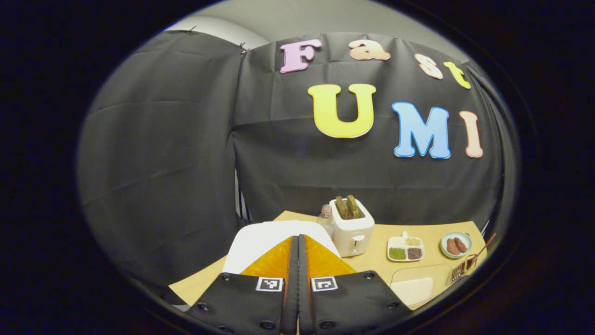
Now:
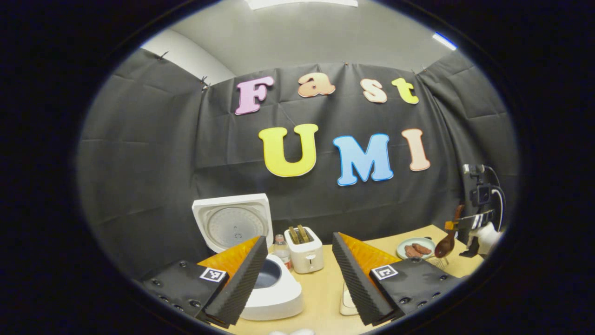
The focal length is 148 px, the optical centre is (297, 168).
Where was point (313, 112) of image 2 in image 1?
[368, 74]
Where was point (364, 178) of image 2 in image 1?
[422, 152]
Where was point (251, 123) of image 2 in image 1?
[298, 80]
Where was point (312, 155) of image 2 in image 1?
[369, 116]
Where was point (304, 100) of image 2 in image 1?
[357, 62]
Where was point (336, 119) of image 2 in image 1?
[394, 85]
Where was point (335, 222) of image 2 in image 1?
[384, 198]
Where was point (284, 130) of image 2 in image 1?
[338, 88]
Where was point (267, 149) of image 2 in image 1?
[317, 105]
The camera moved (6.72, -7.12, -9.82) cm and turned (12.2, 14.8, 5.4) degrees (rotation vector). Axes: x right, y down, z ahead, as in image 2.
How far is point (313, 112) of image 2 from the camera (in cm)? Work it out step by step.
In image 1: (368, 74)
Lens distortion: too large to triangulate
Depth ≈ 85.5 cm
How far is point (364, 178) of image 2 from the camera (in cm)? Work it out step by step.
In image 1: (422, 152)
Lens distortion: too large to triangulate
Depth ≈ 77.1 cm
